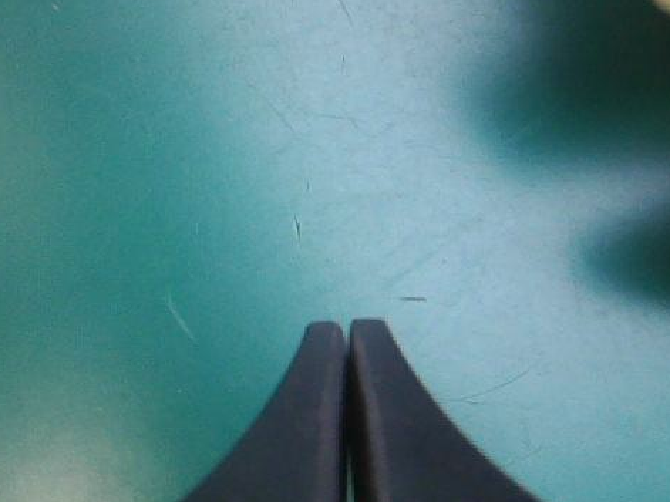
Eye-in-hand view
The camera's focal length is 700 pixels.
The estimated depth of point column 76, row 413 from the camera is 25.6 cm.
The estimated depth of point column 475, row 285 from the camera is 26.0 cm.
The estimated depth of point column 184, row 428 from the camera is 25.4 cm.
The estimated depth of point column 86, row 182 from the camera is 27.1 cm.
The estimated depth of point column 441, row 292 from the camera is 26.0 cm.
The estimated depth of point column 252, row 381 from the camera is 25.6 cm.
